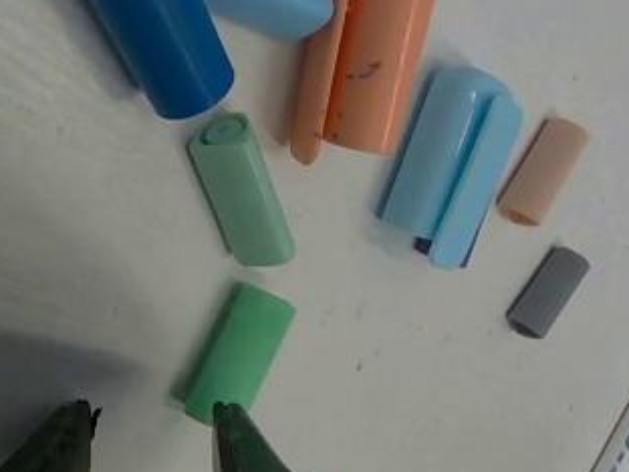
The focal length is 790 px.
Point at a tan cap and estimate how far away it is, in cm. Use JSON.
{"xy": [559, 144], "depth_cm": 22.0}
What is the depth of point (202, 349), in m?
0.166
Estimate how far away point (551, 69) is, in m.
0.215
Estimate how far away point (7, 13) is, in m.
0.113
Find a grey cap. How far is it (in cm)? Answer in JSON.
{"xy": [563, 269], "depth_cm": 25.2}
